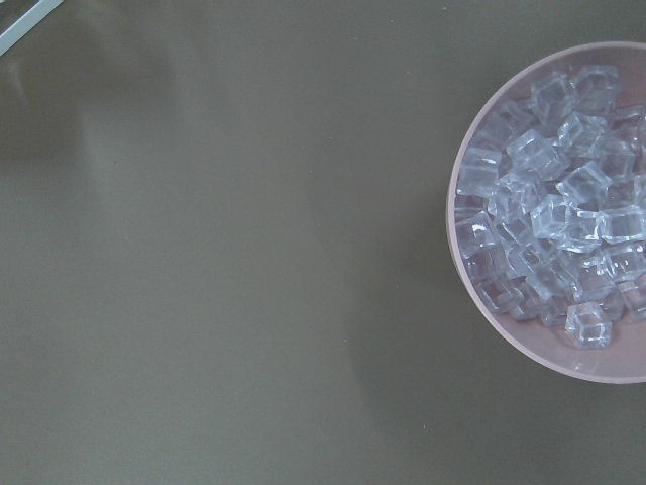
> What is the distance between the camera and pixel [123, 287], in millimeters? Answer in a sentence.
Measured from the camera, pixel [123, 287] is 366 mm away.
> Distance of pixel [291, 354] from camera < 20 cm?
No.
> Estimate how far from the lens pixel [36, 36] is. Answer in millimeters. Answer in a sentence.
Along the camera's viewing axis, pixel [36, 36] is 370 mm out.
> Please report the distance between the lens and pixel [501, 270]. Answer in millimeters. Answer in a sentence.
The distance from the camera to pixel [501, 270] is 313 mm.
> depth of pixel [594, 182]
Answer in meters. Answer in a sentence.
From the lens, pixel [594, 182] is about 0.310 m away.
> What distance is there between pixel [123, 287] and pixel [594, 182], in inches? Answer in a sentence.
Taking depth into account, pixel [123, 287] and pixel [594, 182] are 13.7 in apart.
